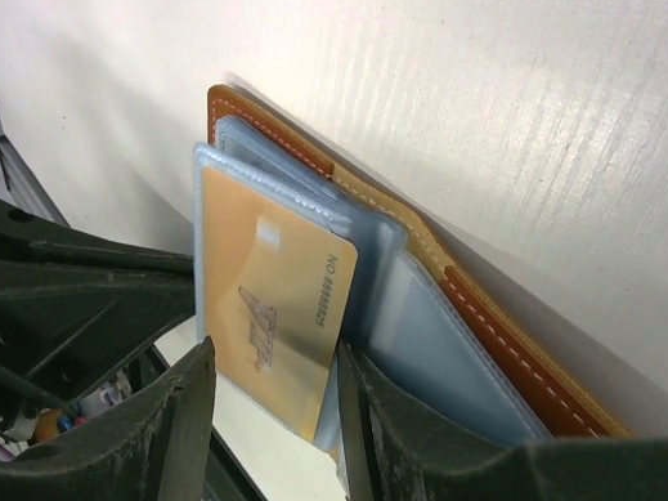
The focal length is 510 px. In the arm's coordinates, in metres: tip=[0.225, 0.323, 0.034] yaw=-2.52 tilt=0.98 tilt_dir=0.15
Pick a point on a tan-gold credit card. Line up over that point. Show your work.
Tan-gold credit card: at (277, 274)
Going straight down, the gripper lands at: (291, 347)
Gap right in the picture ≈ -0.003 m
Gap up in the picture ≈ 0.024 m
Picture right, in the arm's axes = (cos(yaw), sin(yaw)) = (cos(-2.52), sin(-2.52)) = (-0.813, -0.582)
Picture up, in the arm's axes = (-sin(yaw), cos(yaw)) = (0.582, -0.813)
Move = gap right × picture right + gap up × picture up = -0.003 × (-0.813, -0.582) + 0.024 × (0.582, -0.813) = (0.016, -0.018) m
Goal = tip + move = (0.225, 0.323) + (0.016, -0.018) = (0.241, 0.305) m
Distance to move = √(0.016² + (-0.018)²) = 0.024 m
Lined up to begin with (within 0.02 m)? 0.024 ≥ 0.02, so no
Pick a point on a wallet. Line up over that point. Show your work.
Wallet: at (420, 317)
Going straight down, the gripper lands at: (291, 347)
Gap right in the picture ≈ 0.041 m
Gap up in the picture ≈ 0.027 m
Picture right, in the arm's axes = (cos(yaw), sin(yaw)) = (cos(-2.52), sin(-2.52)) = (-0.813, -0.582)
Picture up, in the arm's axes = (-sin(yaw), cos(yaw)) = (0.582, -0.813)
Move = gap right × picture right + gap up × picture up = 0.041 × (-0.813, -0.582) + 0.027 × (0.582, -0.813) = (-0.018, -0.046) m
Goal = tip + move = (0.225, 0.323) + (-0.018, -0.046) = (0.207, 0.277) m
Distance to move = √((-0.018)² + (-0.046)²) = 0.049 m
Lined up to begin with (within 0.02 m)? 0.049 ≥ 0.02, so no
